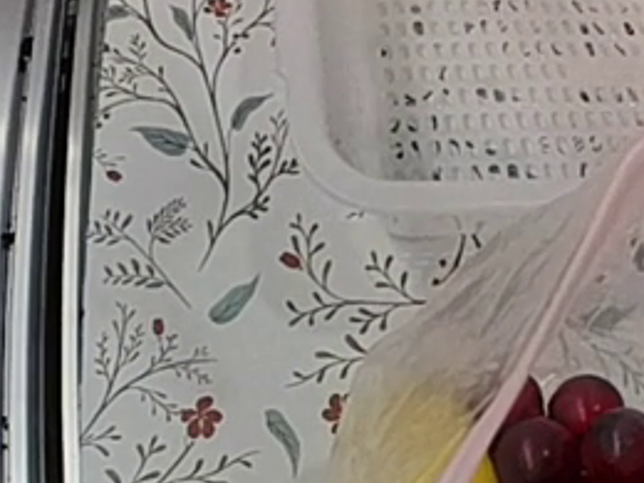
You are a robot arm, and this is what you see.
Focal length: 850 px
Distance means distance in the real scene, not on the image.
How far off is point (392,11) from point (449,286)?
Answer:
around 0.172 m
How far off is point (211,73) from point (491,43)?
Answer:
around 0.155 m
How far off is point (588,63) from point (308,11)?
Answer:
around 0.189 m
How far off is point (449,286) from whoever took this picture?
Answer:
around 0.390 m
